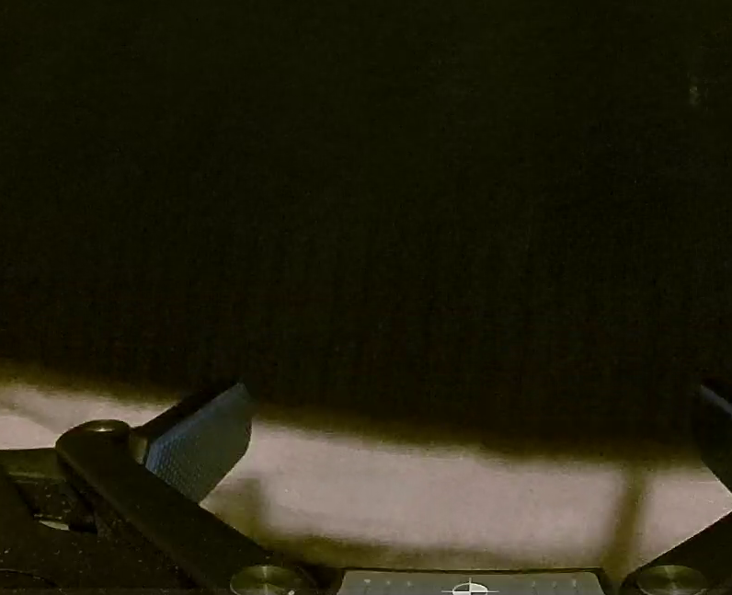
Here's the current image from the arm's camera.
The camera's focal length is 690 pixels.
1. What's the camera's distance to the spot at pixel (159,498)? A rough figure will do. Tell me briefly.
Estimated at 8 centimetres.
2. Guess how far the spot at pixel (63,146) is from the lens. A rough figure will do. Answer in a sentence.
The spot at pixel (63,146) sits about 20 centimetres away.
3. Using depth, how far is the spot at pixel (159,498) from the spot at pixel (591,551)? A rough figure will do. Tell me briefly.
Around 13 centimetres, point to point.
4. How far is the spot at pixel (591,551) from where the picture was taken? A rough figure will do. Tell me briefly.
About 17 centimetres from the camera.
